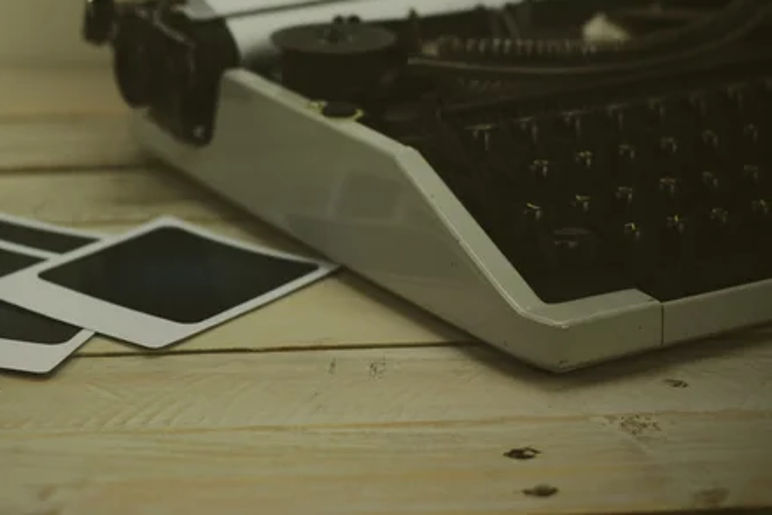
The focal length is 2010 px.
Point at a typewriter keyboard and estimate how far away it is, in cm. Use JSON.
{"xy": [622, 188], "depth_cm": 74.7}
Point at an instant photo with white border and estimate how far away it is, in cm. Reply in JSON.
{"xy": [135, 319], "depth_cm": 74.9}
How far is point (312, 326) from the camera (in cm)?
74.7
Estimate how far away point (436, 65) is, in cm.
79.8
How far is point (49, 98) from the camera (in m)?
1.021
